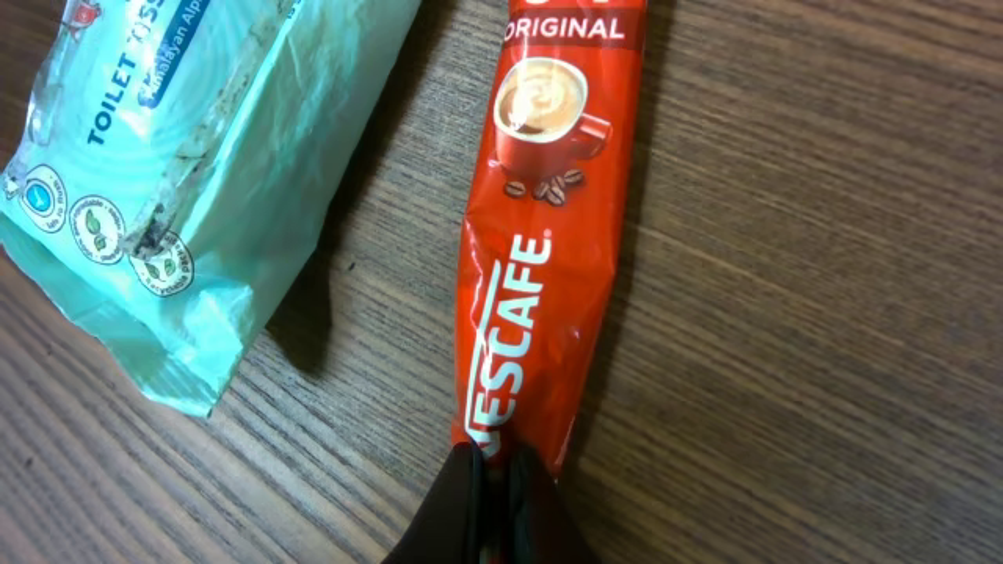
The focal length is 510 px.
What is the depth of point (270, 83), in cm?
10.1
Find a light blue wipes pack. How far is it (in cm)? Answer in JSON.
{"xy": [204, 96], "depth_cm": 10.0}
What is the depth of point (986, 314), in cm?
8.3
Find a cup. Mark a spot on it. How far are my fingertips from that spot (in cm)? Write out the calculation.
Where the fingertips would meet: pixel (495, 467), depth ≈ 9.5 cm
Cup: pixel (552, 135), depth ≈ 9.4 cm
Ahead = object depth - fingertip depth = 9.4 - 9.5 = -0.1 cm
Right of the fingertips ≈ 1.0 cm
Down from the fingertips ≈ -6.2 cm
Distance = sqrt(ahead^2 + right^2 + down^2) = sqrt((-0.1)^2 + 1.0^2 + (-6.2)^2) = 6.3 cm
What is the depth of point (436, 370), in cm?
11.3
